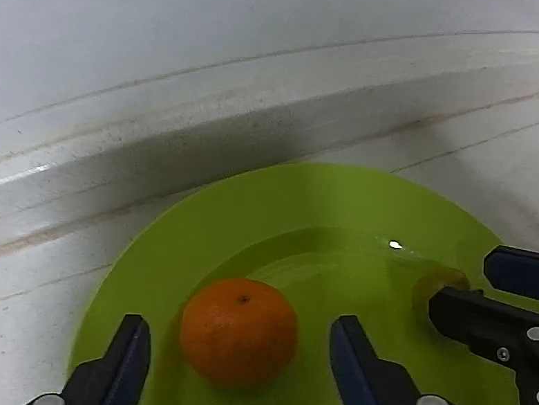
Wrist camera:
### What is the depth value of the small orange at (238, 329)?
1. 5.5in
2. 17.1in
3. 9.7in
1

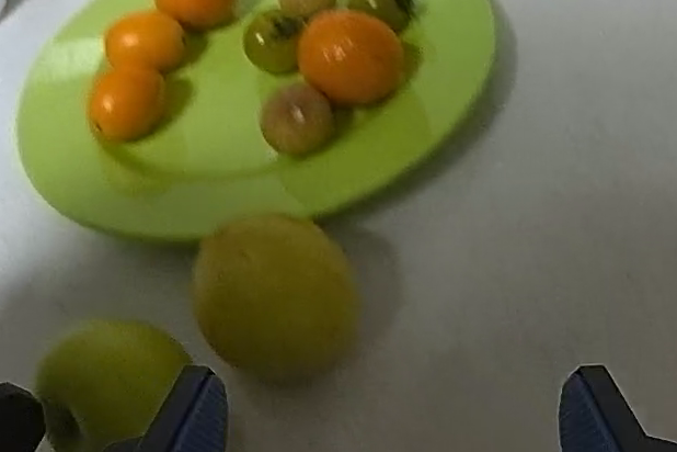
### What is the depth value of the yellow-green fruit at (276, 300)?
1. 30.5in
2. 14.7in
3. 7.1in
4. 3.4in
3

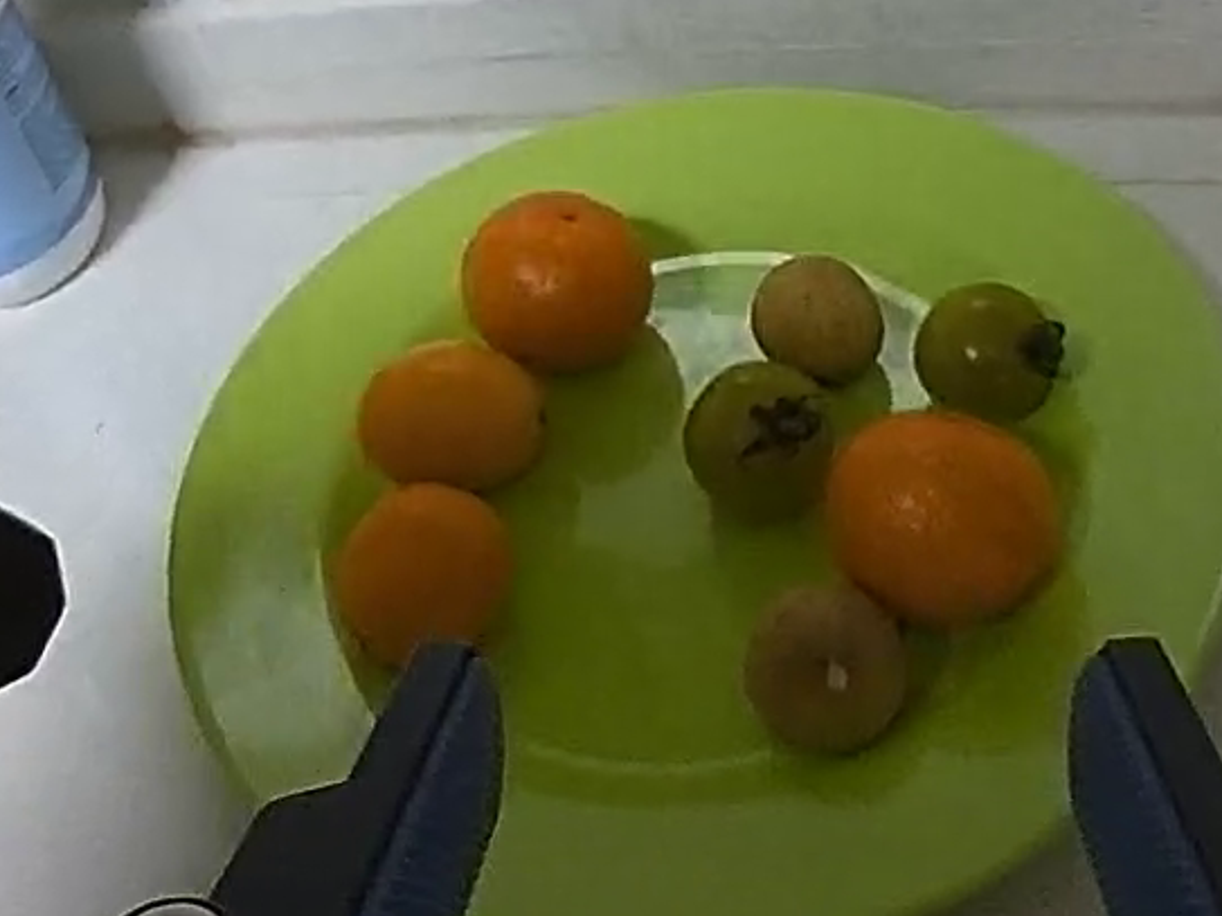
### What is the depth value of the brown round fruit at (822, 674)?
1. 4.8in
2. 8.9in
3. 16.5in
2

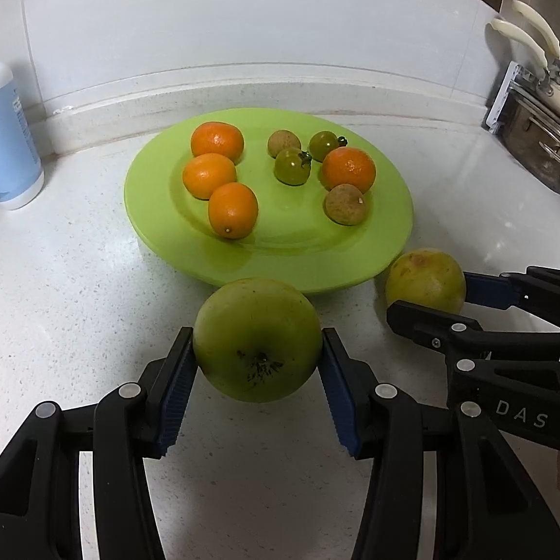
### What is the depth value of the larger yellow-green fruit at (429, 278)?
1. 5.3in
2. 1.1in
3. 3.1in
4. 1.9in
1

